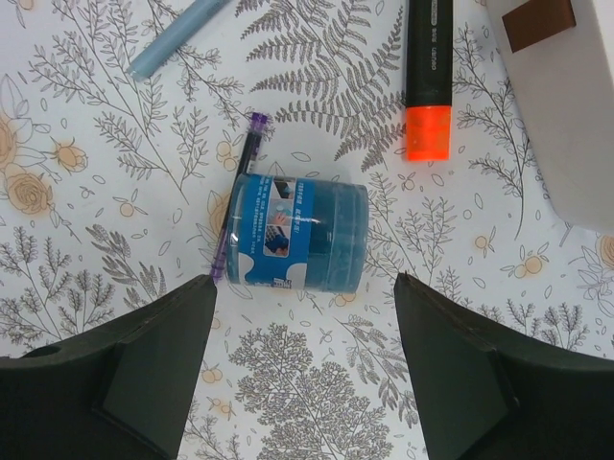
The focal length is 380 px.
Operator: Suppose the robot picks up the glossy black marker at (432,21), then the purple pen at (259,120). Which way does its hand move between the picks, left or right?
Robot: left
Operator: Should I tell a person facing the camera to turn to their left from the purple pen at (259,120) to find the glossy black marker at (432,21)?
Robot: yes
